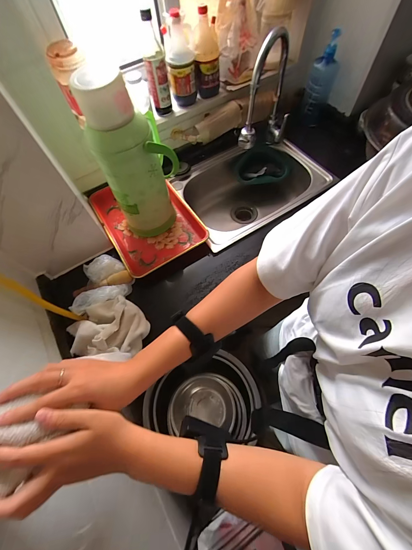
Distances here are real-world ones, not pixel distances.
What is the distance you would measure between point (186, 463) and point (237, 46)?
1.08 meters

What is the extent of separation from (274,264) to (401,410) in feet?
0.62

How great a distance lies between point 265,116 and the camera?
0.90 meters

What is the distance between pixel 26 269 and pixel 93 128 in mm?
412

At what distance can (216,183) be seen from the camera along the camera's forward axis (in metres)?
0.97

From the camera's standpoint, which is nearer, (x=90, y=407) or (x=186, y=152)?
(x=90, y=407)

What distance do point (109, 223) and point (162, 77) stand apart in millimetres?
473

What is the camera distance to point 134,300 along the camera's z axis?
678 mm

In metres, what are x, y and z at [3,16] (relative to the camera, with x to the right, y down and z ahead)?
(-0.399, -0.510, 0.479)

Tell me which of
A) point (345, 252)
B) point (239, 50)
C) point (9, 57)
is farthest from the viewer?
point (239, 50)

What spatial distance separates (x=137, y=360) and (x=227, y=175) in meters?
0.84

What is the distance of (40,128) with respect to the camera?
0.66m

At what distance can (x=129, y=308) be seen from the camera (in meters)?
0.61

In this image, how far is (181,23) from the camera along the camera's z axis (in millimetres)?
678

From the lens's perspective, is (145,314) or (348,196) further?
(145,314)

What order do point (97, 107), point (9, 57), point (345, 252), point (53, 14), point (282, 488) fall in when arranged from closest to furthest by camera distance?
point (345, 252)
point (282, 488)
point (97, 107)
point (9, 57)
point (53, 14)

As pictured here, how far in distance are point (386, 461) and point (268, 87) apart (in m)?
1.08

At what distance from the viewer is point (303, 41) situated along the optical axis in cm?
89.5

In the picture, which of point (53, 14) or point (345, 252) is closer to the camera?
point (345, 252)

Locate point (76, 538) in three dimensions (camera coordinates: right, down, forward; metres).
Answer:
(-0.332, 0.673, 0.620)

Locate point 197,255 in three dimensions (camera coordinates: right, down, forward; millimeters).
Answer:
(-25, -58, 721)

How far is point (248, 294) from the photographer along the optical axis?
0.36 metres

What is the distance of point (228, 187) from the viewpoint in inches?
39.23
